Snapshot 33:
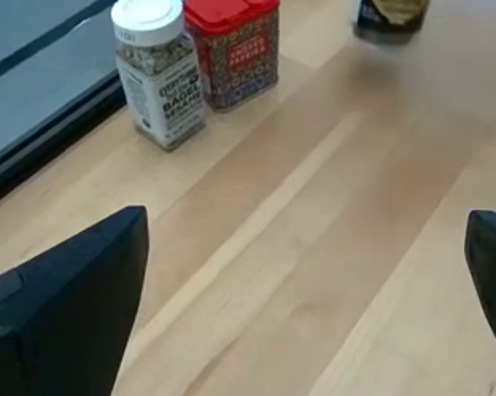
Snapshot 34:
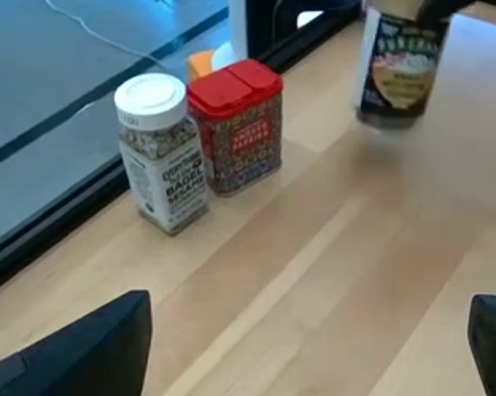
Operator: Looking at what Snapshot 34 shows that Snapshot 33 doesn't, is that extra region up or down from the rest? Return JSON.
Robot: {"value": "up"}
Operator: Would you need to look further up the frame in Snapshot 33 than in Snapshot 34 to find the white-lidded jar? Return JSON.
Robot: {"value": "yes"}
